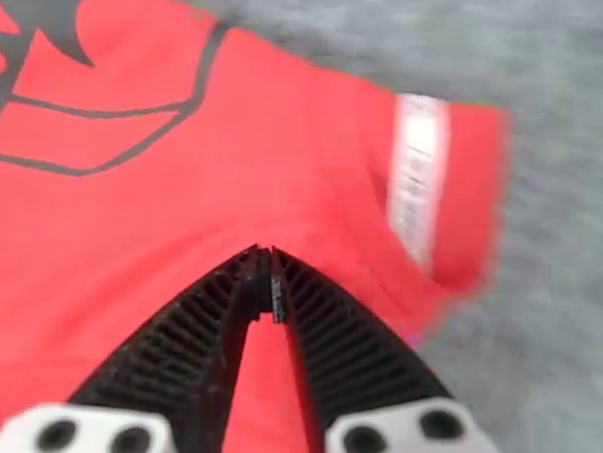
Tell me the distance from the viewpoint to pixel (x=203, y=162). In centimetres, please. Leave out the unit. 15.6
Looking at this photo, what's the depth of pixel (x=511, y=209) (centimetres)? Leave out the unit. 17.1
depth from camera for pixel (x=164, y=405)
In centimetres, please. Leave out the unit. 8.2
Is it the case that pixel (x=234, y=91) lies farther from the camera than pixel (x=215, y=326)? Yes
Depth reading at pixel (x=542, y=63) (centimetres)? Leave out the unit. 15.5
Given 10 centimetres, is pixel (x=287, y=136) nearer the camera than that? No
